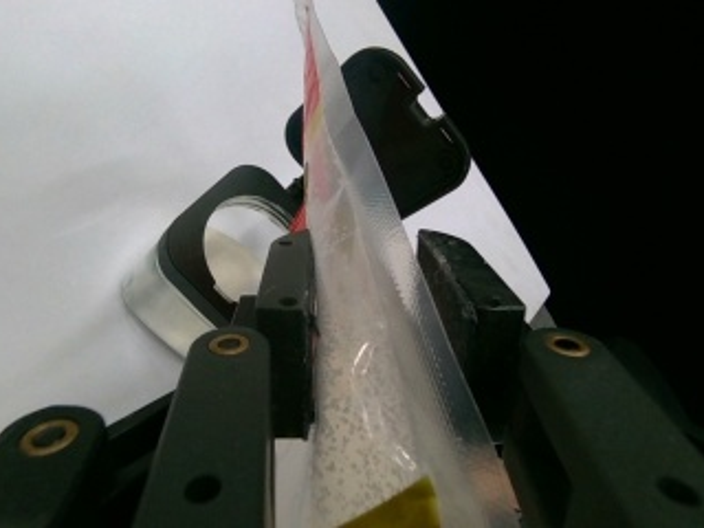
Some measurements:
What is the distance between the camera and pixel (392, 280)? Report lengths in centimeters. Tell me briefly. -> 9 cm or so.
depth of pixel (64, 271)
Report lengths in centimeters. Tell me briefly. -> Somewhere near 24 cm.
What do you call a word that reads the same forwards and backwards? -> A palindrome
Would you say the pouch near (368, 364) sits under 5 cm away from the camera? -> No.
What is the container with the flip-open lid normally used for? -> It is normally used for storing things and keeping them covered.
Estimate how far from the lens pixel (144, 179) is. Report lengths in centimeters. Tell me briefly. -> 28 cm from the camera.
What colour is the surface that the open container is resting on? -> The surface is white.
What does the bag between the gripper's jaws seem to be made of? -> It seems to be made of thin plastic.
